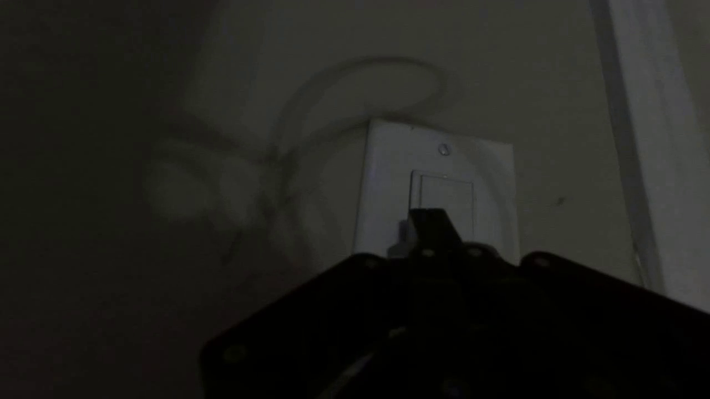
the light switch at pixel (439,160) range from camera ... 21.5 centimetres.
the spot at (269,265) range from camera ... 18.1 centimetres.
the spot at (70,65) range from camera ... 20.3 centimetres.
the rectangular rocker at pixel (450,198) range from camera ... 20.7 centimetres.
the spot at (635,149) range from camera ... 23.8 centimetres.
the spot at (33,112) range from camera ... 19.1 centimetres.
